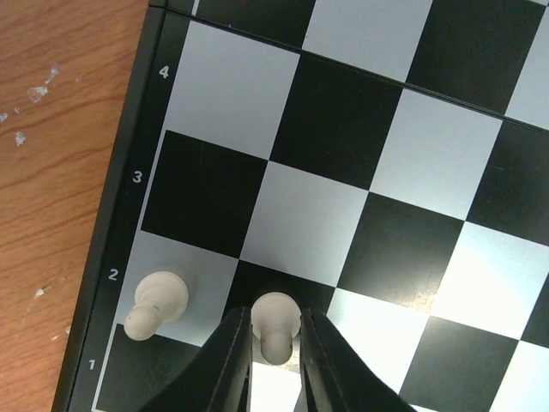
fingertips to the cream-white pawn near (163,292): 35 mm
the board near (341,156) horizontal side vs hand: right
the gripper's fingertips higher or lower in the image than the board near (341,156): lower
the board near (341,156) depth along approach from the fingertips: 25 mm
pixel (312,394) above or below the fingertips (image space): below
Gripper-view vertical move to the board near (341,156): up
